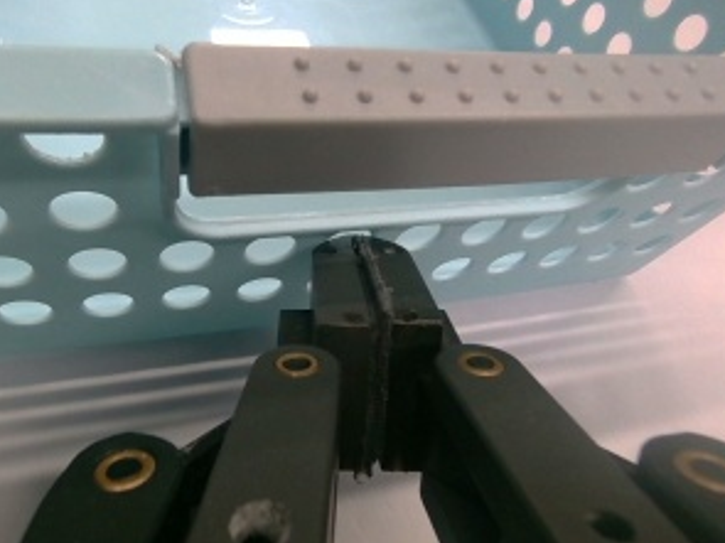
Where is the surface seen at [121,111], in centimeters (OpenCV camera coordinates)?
(-2.9, -1.9, 6.1)

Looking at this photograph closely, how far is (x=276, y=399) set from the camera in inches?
2.56

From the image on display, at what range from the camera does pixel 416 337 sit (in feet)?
0.260

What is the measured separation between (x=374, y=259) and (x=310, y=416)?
1.60 inches

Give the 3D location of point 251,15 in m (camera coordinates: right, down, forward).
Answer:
(-0.048, -0.110, 0.226)

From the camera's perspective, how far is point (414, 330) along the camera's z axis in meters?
0.079

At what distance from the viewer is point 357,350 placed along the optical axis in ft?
0.260

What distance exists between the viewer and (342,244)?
0.343 ft

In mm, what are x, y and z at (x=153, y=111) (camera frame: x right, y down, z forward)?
(-26, -20, 63)

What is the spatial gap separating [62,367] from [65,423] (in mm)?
16

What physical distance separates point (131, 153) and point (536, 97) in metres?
0.059

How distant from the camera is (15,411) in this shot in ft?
0.416

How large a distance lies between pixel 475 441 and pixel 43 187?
0.067 m

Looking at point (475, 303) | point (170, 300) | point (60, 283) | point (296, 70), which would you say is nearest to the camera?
point (296, 70)

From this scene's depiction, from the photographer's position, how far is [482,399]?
0.068 meters

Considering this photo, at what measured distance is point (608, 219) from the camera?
148 millimetres

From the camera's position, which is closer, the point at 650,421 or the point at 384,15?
the point at 650,421

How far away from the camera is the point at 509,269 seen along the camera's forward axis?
0.163 m

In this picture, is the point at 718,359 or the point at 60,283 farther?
the point at 718,359

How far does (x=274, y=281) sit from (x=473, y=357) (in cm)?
6.1

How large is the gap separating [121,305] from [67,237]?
0.037 metres

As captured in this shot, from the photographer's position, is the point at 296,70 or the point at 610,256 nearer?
the point at 296,70

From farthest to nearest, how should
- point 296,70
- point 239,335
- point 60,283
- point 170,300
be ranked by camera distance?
1. point 239,335
2. point 170,300
3. point 60,283
4. point 296,70
